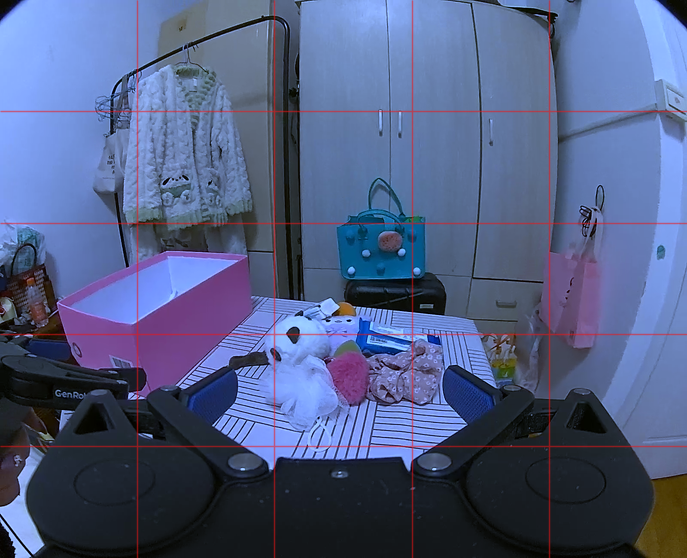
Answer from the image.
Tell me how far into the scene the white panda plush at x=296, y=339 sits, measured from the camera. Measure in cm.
38.2 cm
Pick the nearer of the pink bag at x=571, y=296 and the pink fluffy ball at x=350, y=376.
the pink fluffy ball
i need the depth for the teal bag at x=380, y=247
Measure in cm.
104.9 cm
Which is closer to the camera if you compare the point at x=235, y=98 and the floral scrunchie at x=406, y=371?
the floral scrunchie at x=406, y=371
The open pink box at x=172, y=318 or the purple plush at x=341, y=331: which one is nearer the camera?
the open pink box
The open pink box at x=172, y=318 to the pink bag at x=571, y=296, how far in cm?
104.6 cm
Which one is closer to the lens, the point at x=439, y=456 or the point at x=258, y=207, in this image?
the point at x=439, y=456
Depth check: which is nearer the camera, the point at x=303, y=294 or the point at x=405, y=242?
the point at x=405, y=242
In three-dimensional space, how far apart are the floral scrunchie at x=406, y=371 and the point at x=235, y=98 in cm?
141.1 cm
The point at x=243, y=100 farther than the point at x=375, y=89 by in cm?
17.9 cm
